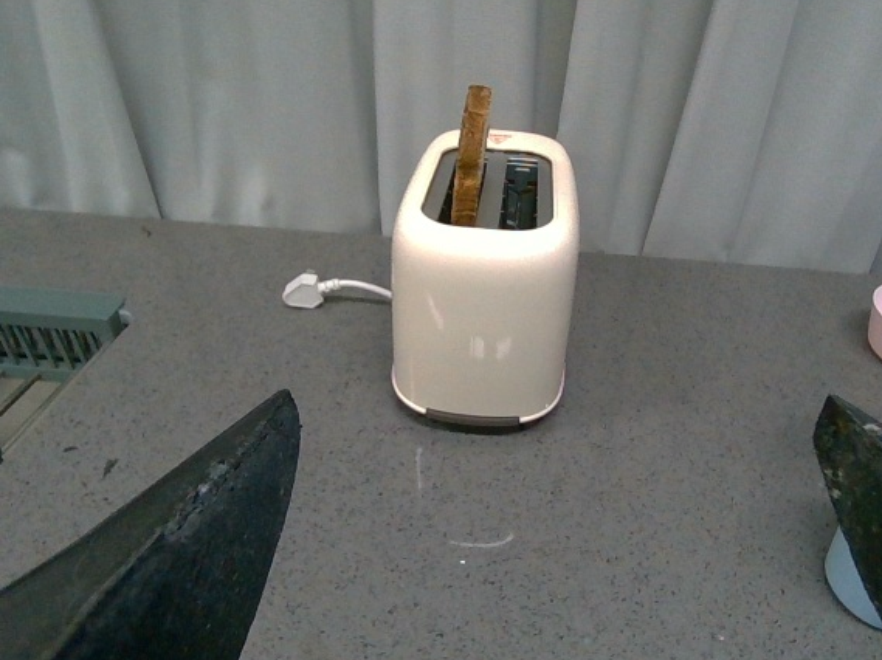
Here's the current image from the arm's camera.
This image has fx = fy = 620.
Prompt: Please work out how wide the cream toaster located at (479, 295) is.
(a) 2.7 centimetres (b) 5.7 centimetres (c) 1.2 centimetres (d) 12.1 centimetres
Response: d

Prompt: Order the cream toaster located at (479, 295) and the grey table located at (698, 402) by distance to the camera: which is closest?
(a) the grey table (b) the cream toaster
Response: b

